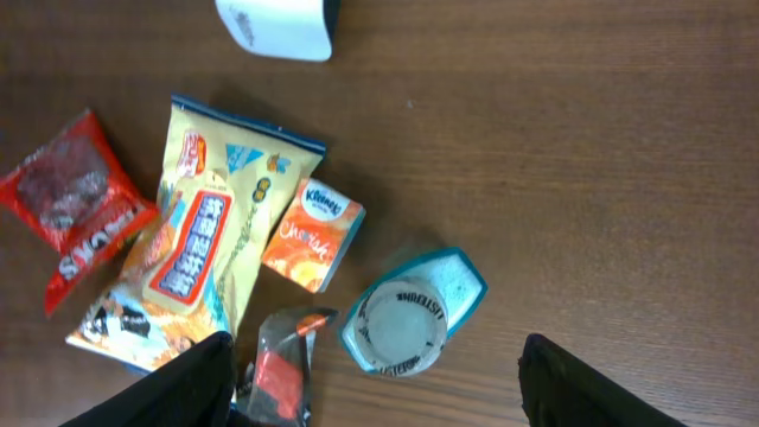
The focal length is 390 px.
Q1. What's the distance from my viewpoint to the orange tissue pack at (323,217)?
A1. The camera is 28.8 centimeters from the orange tissue pack at (323,217).

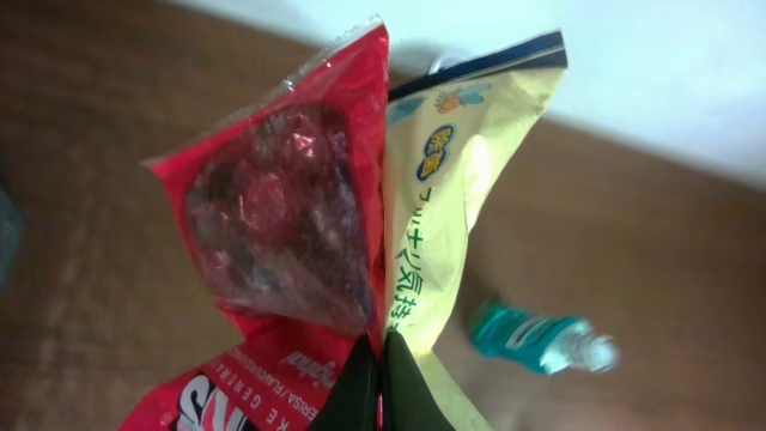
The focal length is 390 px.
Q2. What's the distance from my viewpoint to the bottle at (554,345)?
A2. The camera is 37.9 centimeters from the bottle at (554,345).

